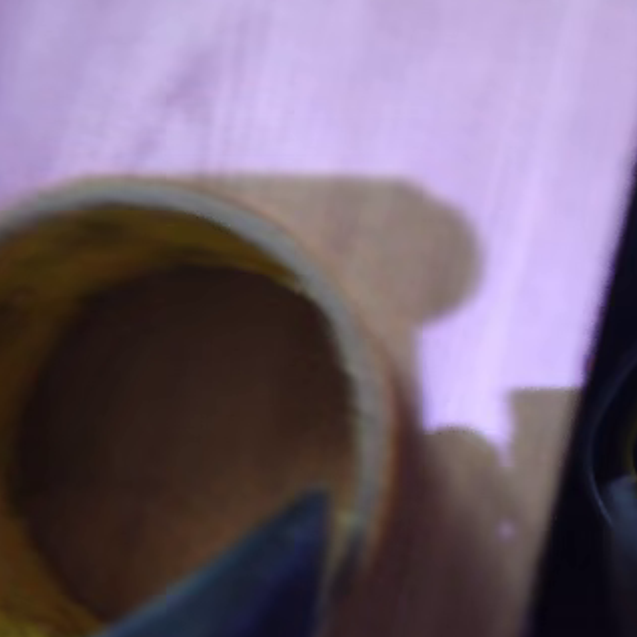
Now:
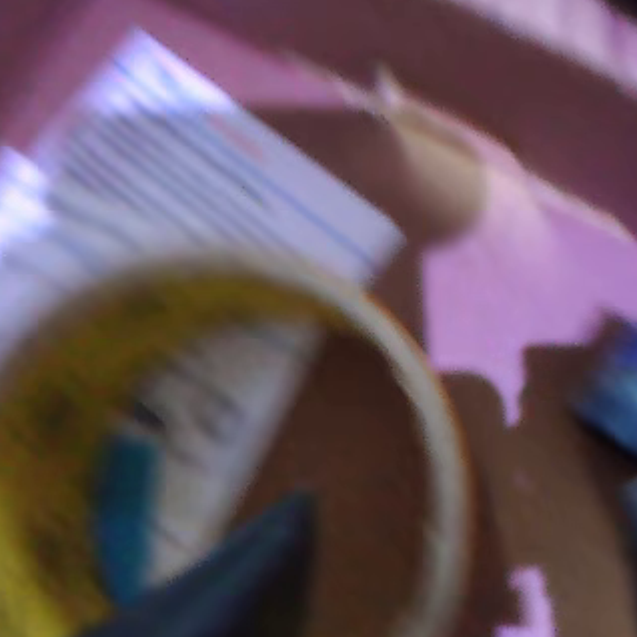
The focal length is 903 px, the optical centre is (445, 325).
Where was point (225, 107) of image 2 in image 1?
out of view
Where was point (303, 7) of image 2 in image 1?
out of view
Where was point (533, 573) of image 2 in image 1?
out of view
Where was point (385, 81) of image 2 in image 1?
out of view
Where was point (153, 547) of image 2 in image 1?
out of view
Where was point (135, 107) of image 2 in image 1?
out of view
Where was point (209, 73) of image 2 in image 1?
out of view
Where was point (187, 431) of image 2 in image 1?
out of view
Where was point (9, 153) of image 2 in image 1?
out of view
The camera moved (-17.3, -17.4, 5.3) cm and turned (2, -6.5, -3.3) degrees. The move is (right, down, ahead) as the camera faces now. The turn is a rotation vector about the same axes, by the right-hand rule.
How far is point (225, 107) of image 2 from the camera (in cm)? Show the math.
In image 1: out of view, so can't triangulate
Depth by eye ≈ 20.4 cm
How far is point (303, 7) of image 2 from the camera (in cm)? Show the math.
In image 1: out of view, so can't triangulate
Depth by eye ≈ 17.2 cm
